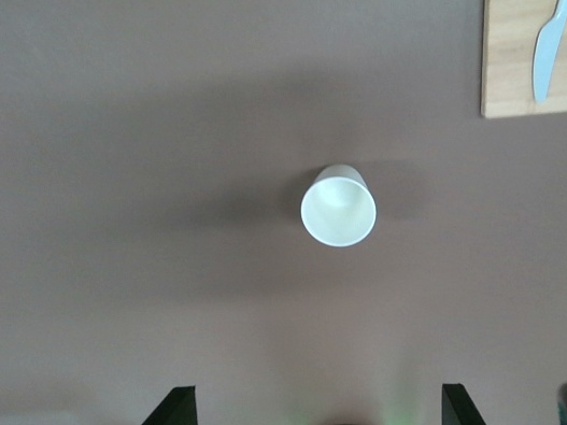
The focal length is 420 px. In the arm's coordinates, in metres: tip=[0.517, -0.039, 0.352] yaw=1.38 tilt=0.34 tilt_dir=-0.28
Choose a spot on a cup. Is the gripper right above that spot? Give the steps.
Cup: at (338, 204)
Where the gripper would land: (342, 171)
Error right in the picture ≈ -0.006 m
Error up in the picture ≈ -0.049 m
Picture right, in the arm's axes = (cos(yaw), sin(yaw)) = (cos(1.38), sin(1.38)) = (0.190, 0.982)
Picture up, in the arm's axes = (-sin(yaw), cos(yaw)) = (-0.982, 0.190)
Move = error right × picture right + error up × picture up = -0.006 × (0.190, 0.982) + (-0.049) × (-0.982, 0.190) = (0.047, -0.015) m
Target = tip + move = (0.517, -0.039) + (0.047, -0.015) = (0.564, -0.054) m
Length of the move = √(0.047² + (-0.015)²) = 0.049 m
Lined up (within 0.02 m)? 0.049 ≥ 0.02, so no
